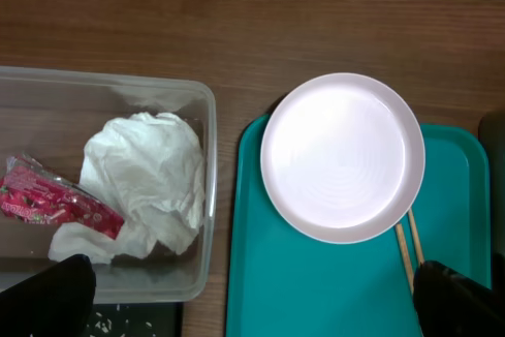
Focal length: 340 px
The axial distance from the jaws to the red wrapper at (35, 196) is 20.3 cm.
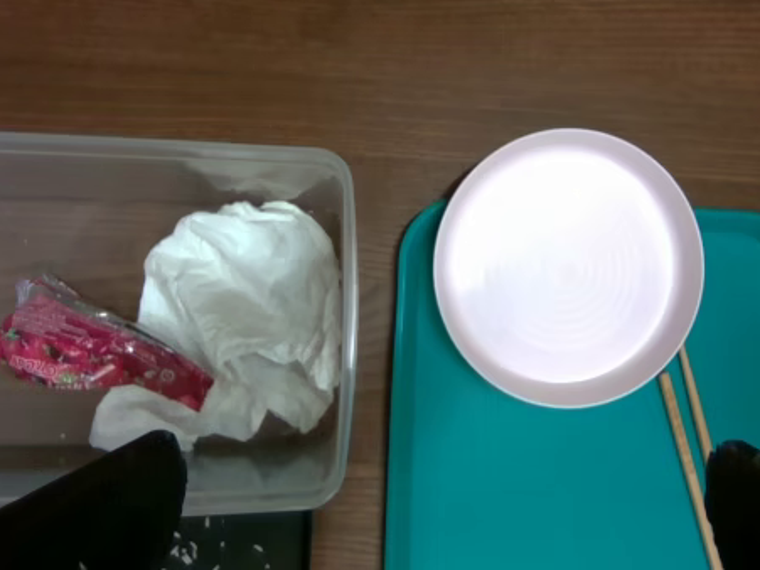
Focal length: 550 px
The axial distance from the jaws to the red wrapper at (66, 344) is 19.9 cm.
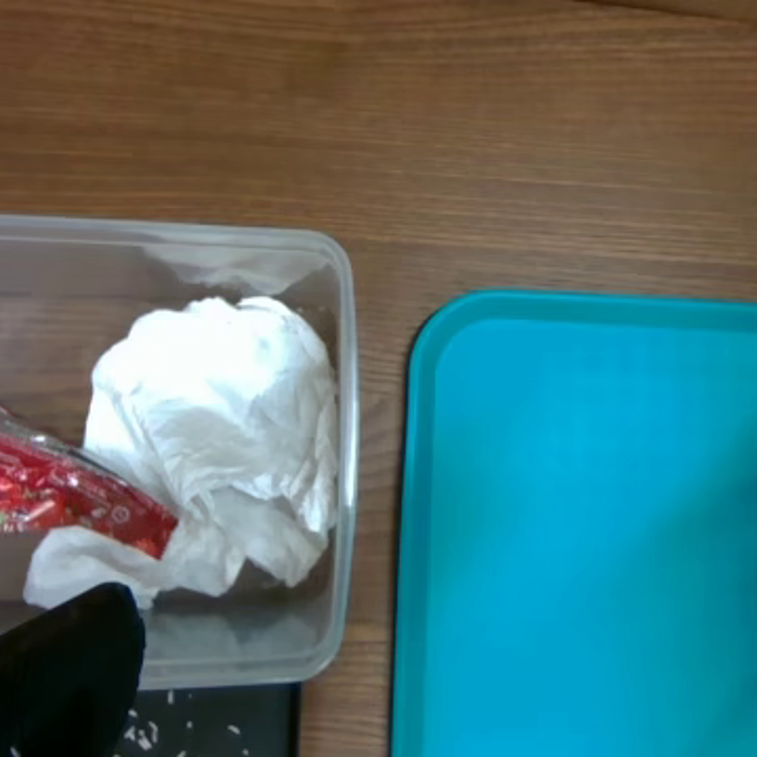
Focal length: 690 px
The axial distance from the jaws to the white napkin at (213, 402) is 23.6 cm.
